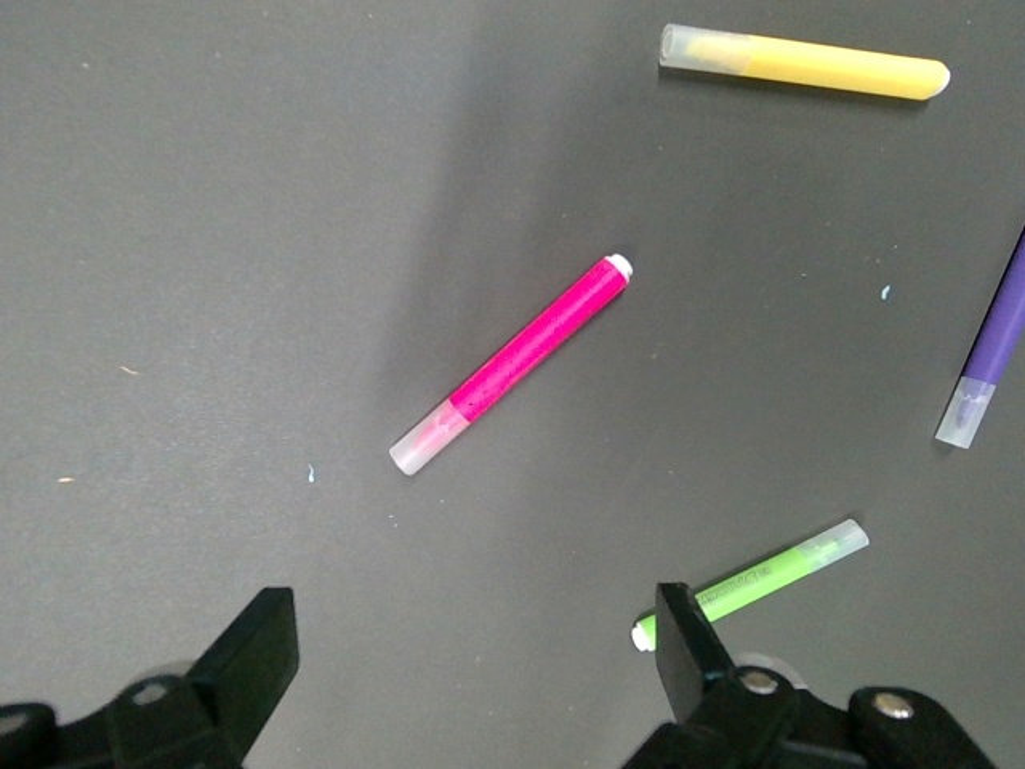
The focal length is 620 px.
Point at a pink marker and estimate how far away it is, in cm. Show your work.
Pixel: (606, 279)
Endpoints: (398, 465), (627, 260)
Size in pixels = √((627 − 398)² + (465 − 260)²) = 307 px
Physical size ≈ 13.3 cm
Depth = focal length × physical size / size in pixels = 620 × 13.3 / 307 = 26.9 cm
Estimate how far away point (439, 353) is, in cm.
27.2
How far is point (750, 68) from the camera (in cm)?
25.9
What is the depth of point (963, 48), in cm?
27.9
